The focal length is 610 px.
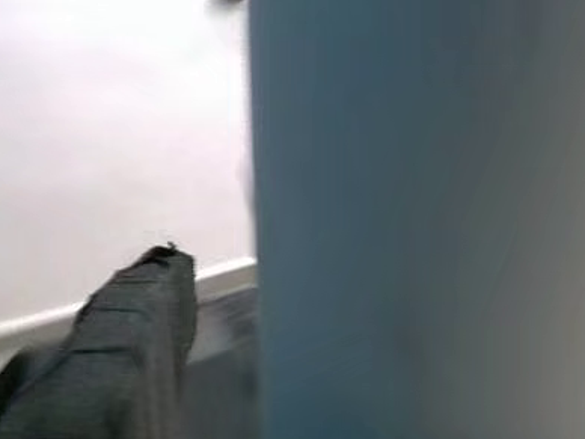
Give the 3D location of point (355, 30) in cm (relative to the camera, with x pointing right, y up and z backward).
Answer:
(0.5, 1.3, -4.3)

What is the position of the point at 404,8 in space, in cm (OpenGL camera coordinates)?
(0.8, 1.5, -4.2)

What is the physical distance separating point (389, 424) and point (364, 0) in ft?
0.125

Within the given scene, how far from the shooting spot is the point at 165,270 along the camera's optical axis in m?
0.088

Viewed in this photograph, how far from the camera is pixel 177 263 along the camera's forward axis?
3.61 inches

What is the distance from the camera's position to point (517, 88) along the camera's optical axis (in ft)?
0.142

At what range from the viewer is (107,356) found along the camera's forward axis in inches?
2.73

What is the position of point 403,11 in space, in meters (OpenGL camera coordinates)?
(0.008, 0.014, -0.042)

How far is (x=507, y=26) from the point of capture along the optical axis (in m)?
0.042

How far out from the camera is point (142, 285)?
8.4 centimetres

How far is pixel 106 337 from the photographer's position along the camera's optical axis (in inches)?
2.86

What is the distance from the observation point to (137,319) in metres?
0.076

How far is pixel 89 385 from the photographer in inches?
2.58
